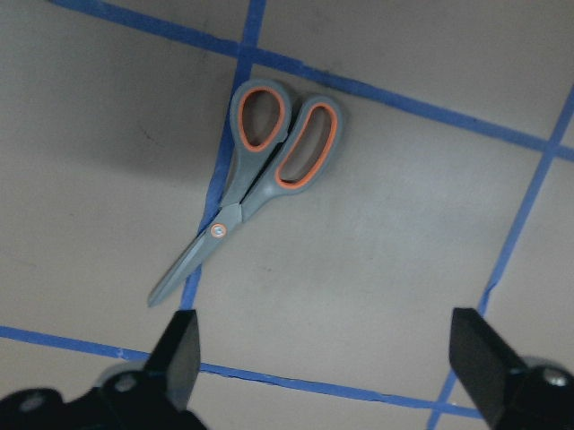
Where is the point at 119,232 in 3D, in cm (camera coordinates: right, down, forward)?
(-12.7, 1.4, 30.5)

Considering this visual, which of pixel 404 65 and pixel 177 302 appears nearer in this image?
pixel 404 65

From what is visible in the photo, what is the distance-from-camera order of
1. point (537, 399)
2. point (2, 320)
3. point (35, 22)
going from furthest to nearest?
point (2, 320) > point (35, 22) > point (537, 399)

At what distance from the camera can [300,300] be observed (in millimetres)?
337

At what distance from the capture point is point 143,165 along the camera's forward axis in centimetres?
29.4

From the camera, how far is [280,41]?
279mm

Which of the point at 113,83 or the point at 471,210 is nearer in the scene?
the point at 113,83

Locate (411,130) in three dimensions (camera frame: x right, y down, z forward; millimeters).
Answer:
(85, -61, 304)

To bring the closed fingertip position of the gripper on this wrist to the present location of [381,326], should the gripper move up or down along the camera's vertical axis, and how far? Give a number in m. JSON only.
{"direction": "down", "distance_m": 0.056}

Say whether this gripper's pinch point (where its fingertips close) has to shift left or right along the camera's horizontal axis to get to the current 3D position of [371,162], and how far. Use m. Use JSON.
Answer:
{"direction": "right", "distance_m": 0.045}

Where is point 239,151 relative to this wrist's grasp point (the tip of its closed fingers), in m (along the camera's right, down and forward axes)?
(-0.049, -0.081, 0.128)

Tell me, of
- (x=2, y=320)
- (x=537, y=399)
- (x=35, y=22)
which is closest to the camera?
(x=537, y=399)

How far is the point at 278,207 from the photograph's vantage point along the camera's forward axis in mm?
312

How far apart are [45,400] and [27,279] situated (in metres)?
0.26

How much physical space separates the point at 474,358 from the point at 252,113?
0.22 metres

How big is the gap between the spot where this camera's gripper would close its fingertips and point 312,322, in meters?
0.19

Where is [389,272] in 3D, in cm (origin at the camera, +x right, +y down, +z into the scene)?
(7.6, 4.7, 33.7)

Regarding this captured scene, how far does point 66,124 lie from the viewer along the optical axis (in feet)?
0.92

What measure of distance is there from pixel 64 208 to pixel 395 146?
24.2cm

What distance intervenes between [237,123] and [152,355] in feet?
0.64

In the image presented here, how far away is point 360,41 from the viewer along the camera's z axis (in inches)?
11.16

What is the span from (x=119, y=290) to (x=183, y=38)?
0.19 m

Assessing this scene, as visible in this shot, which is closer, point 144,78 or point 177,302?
point 144,78

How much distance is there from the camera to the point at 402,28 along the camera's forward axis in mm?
284

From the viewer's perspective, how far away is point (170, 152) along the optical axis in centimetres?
29.3

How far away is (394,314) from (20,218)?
29.3 cm

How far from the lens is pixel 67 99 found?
27.6 centimetres
